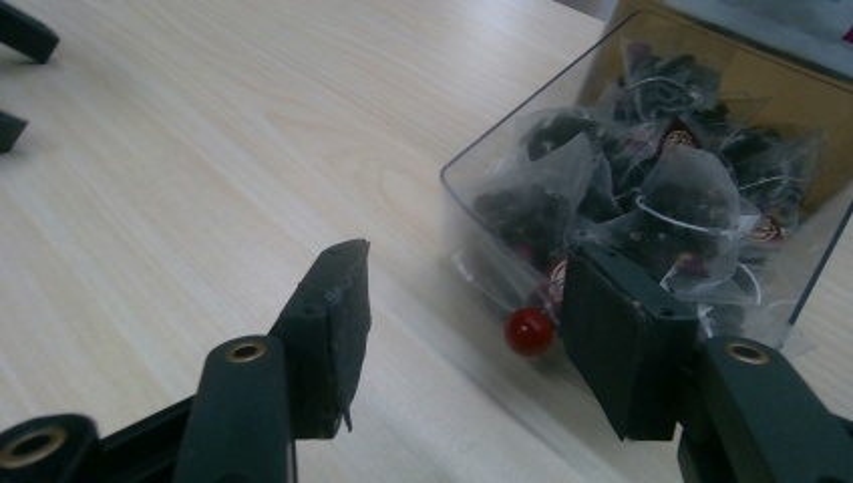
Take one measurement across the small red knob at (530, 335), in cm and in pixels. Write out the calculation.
Actual span ≈ 1.7 cm
Opposite edges: (530, 308), (530, 357)
Apparent span = 357 − 308 = 49 px
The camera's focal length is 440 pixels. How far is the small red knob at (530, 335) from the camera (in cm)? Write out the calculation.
Distance = focal length × actual span ÷ apparent span = 440 × 1.7 ÷ 49 = 15.3 cm
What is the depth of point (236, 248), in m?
0.21
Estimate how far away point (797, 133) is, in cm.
19.7
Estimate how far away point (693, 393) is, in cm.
6.9
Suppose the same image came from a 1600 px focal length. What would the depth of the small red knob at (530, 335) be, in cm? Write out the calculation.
Distance = focal length × actual span ÷ apparent span = 1600 × 1.7 ÷ 49 = 55.5 cm
